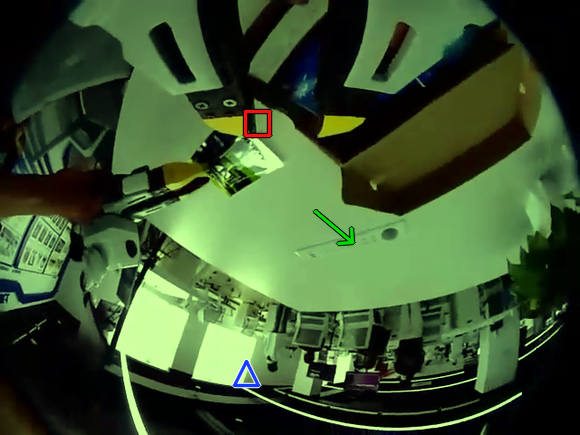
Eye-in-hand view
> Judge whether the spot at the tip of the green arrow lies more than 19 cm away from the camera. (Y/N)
Y
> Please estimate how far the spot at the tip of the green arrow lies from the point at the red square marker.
About 33.2 cm
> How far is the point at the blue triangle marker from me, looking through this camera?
About 413.9 cm
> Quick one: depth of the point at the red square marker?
About 26.4 cm
